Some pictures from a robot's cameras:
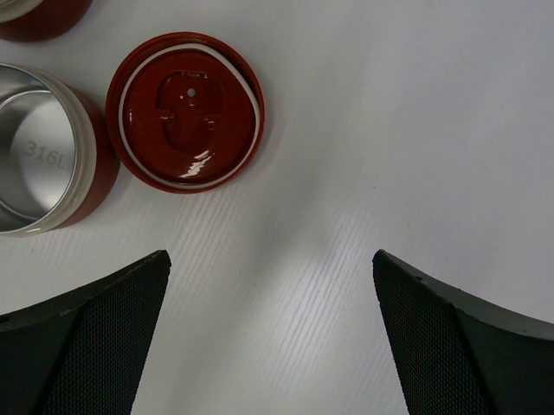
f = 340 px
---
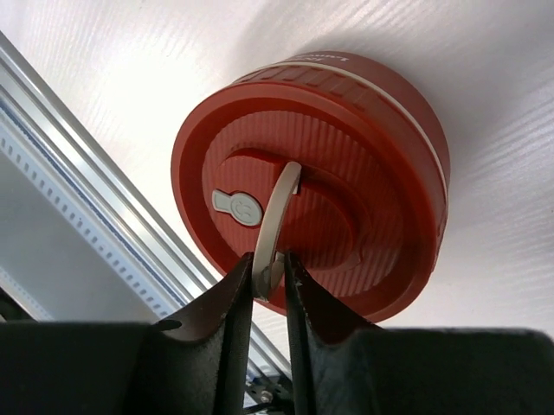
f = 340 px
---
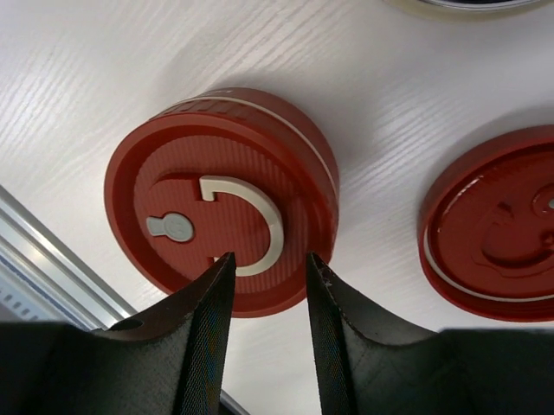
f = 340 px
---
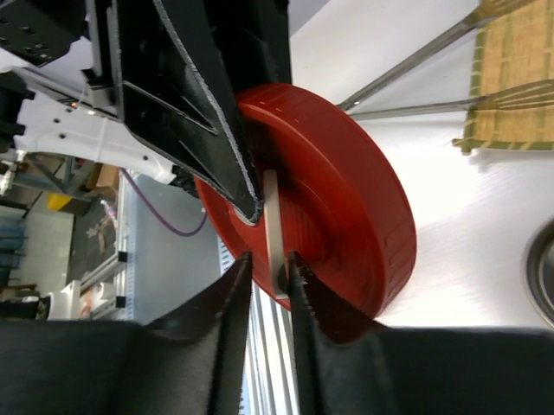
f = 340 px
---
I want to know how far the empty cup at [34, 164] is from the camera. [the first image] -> 26.4 cm.
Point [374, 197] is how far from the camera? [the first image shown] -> 26.4 cm.
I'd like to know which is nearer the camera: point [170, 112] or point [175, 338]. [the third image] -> Point [175, 338].
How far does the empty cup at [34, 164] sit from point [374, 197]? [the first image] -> 26.7 cm.
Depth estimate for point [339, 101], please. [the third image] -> 17.9 cm.
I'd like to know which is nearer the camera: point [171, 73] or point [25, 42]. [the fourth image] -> Point [171, 73].
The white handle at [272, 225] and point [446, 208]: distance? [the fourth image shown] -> 30.2 cm.
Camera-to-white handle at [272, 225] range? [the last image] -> 12.8 cm.
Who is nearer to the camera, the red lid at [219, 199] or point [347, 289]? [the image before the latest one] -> Point [347, 289].
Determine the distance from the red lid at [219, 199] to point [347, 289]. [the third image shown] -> 7.5 cm.
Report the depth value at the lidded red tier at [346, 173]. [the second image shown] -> 11.2 cm.
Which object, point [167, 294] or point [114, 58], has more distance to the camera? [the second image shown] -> Point [167, 294].
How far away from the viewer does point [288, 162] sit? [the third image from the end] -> 12.0 cm.
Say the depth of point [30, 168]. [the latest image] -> 331.6 cm.
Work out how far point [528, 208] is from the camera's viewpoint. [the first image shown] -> 26.3 cm.
